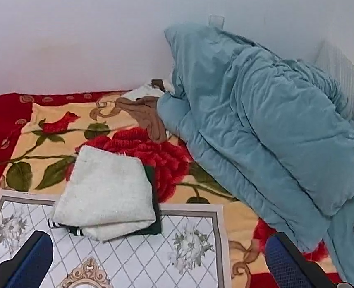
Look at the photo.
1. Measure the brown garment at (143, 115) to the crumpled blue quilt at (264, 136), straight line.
About 58.2 cm, straight-line.
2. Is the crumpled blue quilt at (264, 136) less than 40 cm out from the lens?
Nope
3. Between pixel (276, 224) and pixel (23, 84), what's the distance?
Close to 144.4 cm.
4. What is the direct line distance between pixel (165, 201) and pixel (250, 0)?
Roughly 104.4 cm in a straight line.
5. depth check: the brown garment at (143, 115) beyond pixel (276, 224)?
Yep
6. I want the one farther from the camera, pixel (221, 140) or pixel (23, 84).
Pixel (23, 84) is the more distant one.
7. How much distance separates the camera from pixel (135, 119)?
It's 118.2 cm away.
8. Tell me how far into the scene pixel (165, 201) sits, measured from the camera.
The depth is 88.4 cm.
